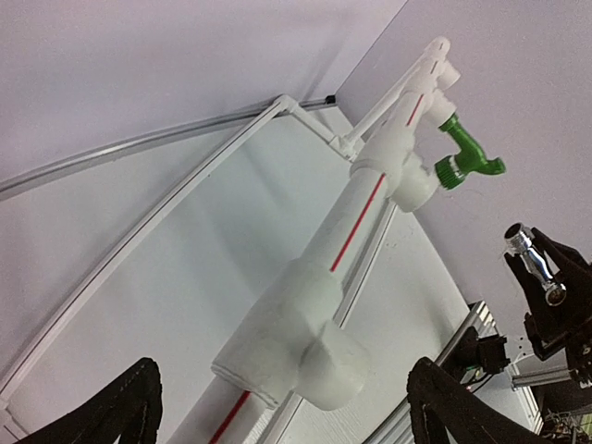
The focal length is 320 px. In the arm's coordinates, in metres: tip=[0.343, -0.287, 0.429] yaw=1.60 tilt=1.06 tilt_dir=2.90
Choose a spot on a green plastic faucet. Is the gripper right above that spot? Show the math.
Green plastic faucet: pixel (453, 168)
Going straight down, the gripper lands at: (266, 378)
Error right in the image: about 0.238 m
Error up in the image: about 0.219 m
Image right, in the arm's axes = (cos(yaw), sin(yaw)) = (cos(1.60), sin(1.60)) = (-0.029, 1.000)
Image up, in the arm's axes = (-sin(yaw), cos(yaw)) = (-1.000, -0.029)
Move = error right * image right + error up * image up = 0.238 * (-0.029, 1.000) + 0.219 * (-1.000, -0.029) = (-0.226, 0.232) m
New position = tip + move = (0.343, -0.287) + (-0.226, 0.232) = (0.117, -0.055) m
Distance to move = sqrt((-0.226)^2 + 0.232^2) = 0.324 m
Lined up (within 0.02 m)? 0.324 >= 0.02, so no
